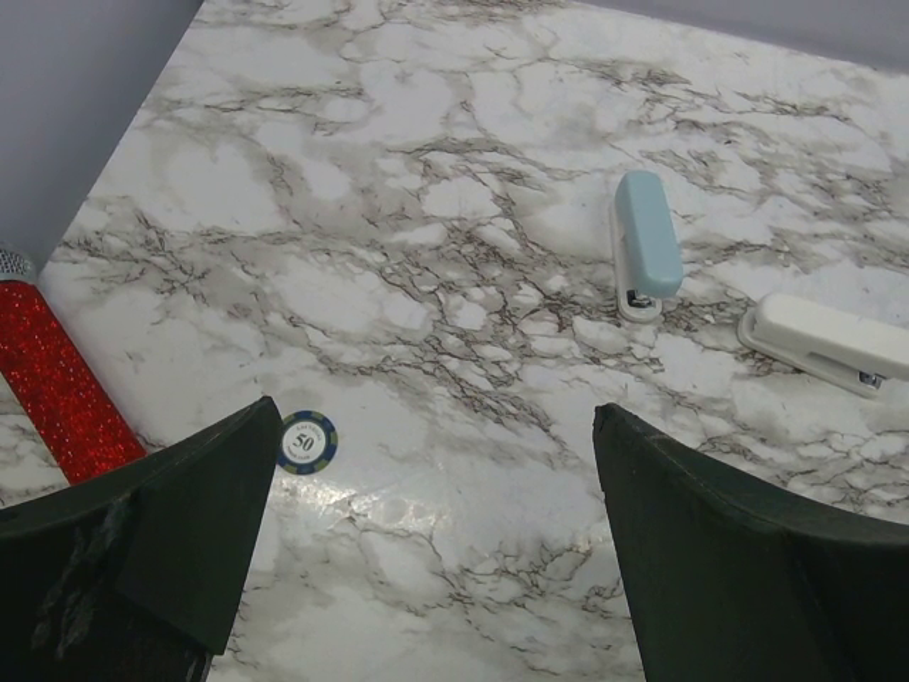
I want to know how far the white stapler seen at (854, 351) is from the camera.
34.4 centimetres.

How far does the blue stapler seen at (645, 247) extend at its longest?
10.6 centimetres.

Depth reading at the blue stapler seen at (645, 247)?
36.0 centimetres.

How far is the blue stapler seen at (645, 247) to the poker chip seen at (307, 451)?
25.0 centimetres.

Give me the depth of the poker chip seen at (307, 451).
34.1 centimetres.

